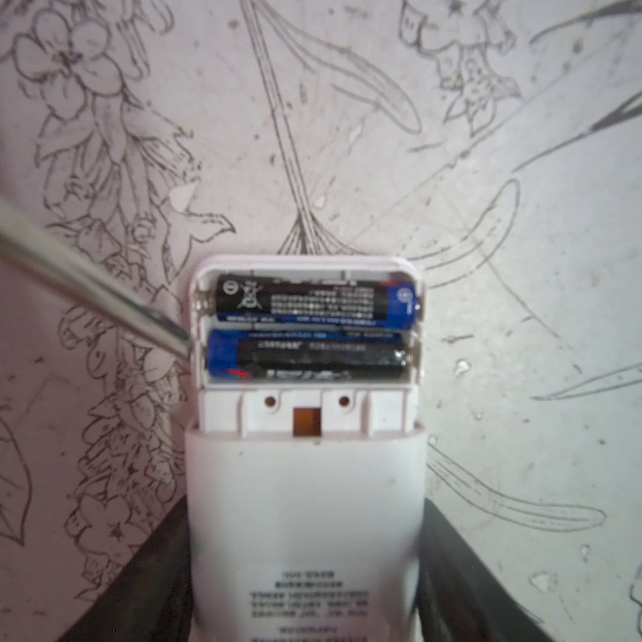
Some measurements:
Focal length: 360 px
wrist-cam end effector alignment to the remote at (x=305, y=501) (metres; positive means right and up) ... [+0.00, +0.02]
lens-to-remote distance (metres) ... 0.08
